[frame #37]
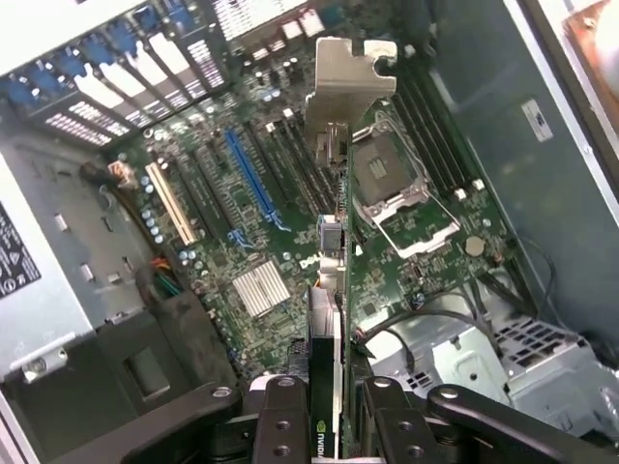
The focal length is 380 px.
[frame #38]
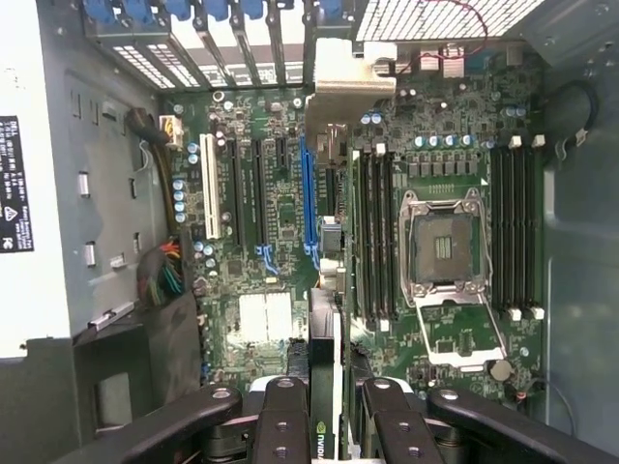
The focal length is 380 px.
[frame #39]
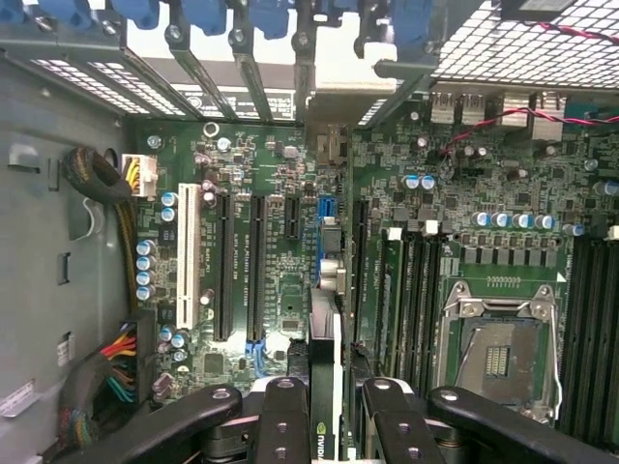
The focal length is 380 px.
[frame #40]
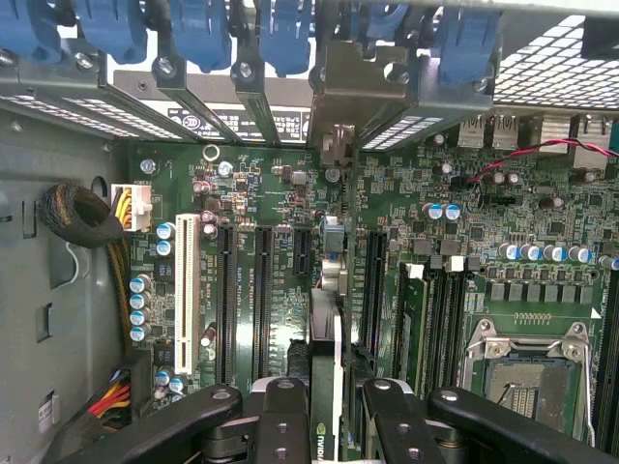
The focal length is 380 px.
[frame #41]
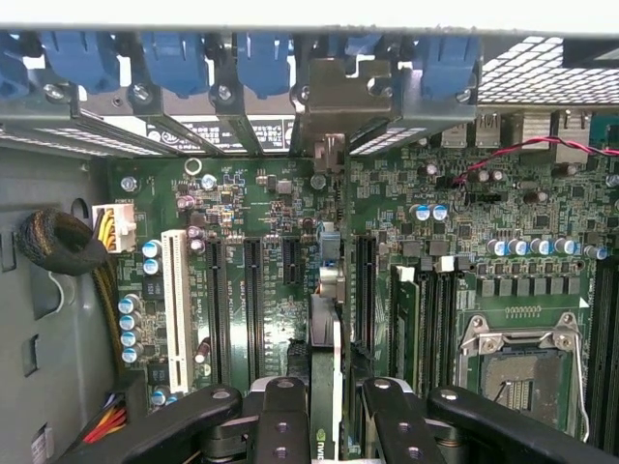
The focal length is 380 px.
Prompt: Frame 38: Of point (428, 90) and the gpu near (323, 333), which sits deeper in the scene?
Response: Point (428, 90).

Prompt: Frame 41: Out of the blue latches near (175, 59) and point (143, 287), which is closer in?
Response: The blue latches near (175, 59).

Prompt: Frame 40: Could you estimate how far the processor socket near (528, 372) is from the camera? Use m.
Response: 0.222 metres.

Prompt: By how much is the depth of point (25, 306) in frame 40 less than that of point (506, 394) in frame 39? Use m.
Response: 0.104 metres.

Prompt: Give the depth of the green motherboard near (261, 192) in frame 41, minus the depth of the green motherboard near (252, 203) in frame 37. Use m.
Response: -0.175 metres.

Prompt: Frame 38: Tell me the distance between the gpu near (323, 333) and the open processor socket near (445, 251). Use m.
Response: 0.231 metres.

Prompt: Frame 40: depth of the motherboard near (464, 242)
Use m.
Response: 0.214 metres.

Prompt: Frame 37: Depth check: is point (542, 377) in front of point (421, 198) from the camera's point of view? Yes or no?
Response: Yes.

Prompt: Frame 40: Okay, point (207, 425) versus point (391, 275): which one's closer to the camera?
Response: Point (207, 425).

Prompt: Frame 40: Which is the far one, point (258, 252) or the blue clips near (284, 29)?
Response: Point (258, 252).

